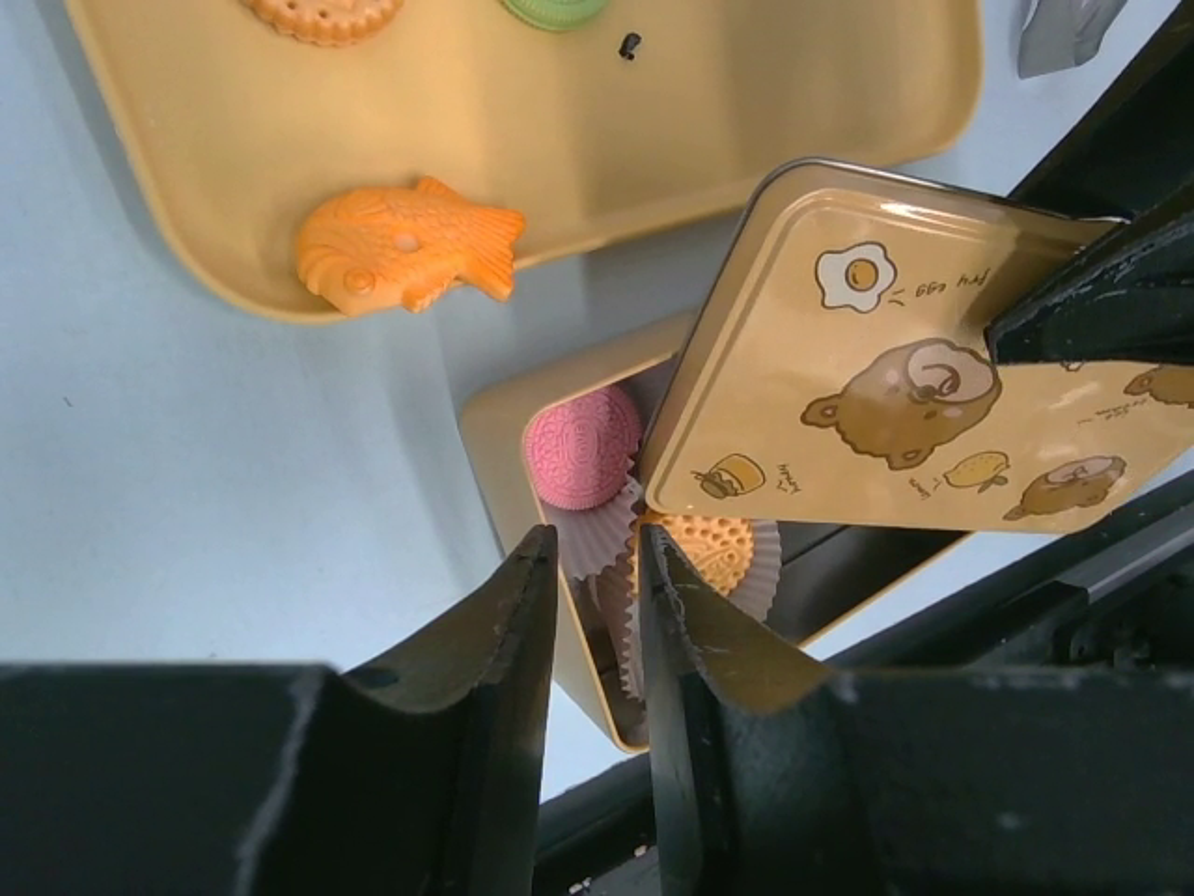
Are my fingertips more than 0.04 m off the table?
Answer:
Yes
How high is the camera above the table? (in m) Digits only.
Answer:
0.221
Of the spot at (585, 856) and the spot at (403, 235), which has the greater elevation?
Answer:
spot at (403, 235)
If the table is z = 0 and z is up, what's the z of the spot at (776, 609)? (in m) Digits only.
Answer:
0.029
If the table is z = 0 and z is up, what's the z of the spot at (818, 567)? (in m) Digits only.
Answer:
0.020
